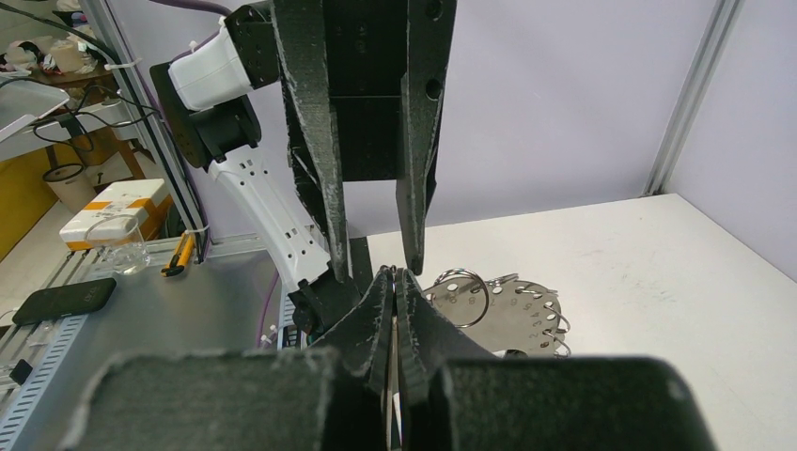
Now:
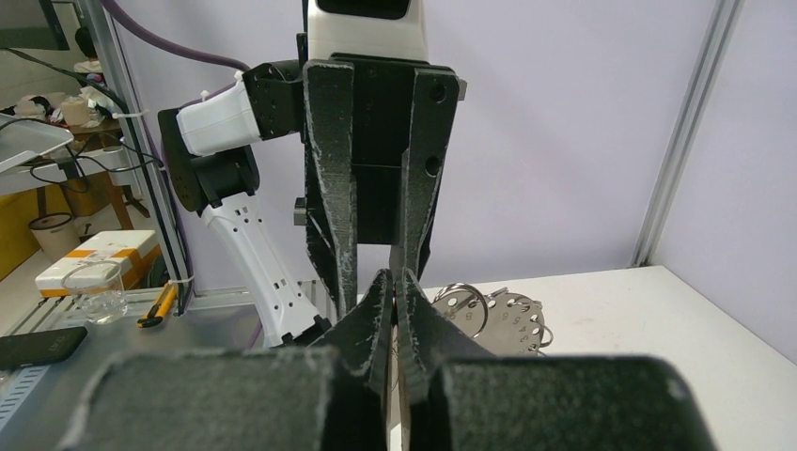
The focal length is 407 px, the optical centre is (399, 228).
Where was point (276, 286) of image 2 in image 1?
[288, 235]
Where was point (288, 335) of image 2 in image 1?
[303, 281]
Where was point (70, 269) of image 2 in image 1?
[90, 222]
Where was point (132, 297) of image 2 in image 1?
[152, 247]
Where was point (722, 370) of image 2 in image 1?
[728, 296]
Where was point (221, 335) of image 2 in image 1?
[242, 279]
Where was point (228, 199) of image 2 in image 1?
[232, 153]
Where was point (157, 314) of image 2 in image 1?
[178, 263]
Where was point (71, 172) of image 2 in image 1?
[74, 129]
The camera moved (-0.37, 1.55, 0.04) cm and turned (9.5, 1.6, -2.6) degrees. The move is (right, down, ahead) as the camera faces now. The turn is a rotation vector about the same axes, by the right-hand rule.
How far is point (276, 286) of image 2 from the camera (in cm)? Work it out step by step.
Same point in image 1: (288, 235)
Lens distortion: small
With the camera's turn undone = (288, 235) rotated by (-9.5, -1.6, 2.6) degrees = (272, 298)
Disparity in y = 298 − 286 = 12 px
Pixels from centre = 298 − 228 = 70 px
Depth = (focal length × move down − pixels from centre × move ahead) / disparity = (407 × 1.55 − 70 × 0.04) / 12 = (630.85 − 2.8) / 12 = 628.05 / 12 = 52.3 cm
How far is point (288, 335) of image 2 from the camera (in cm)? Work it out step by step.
Same point in image 1: (303, 281)
Lens distortion: small
With the camera's turn undone = (303, 281) rotated by (-9.5, -1.6, 2.6) degrees = (283, 347)
Disparity in y = 347 − 335 = 12 px
Pixels from centre = 347 − 228 = 119 px
Depth = (focal length × move down − pixels from centre × move ahead) / disparity = (407 × 1.55 − 119 × 0.04) / 12 = (630.85 − 4.76) / 12 = 626.09 / 12 = 52.2 cm
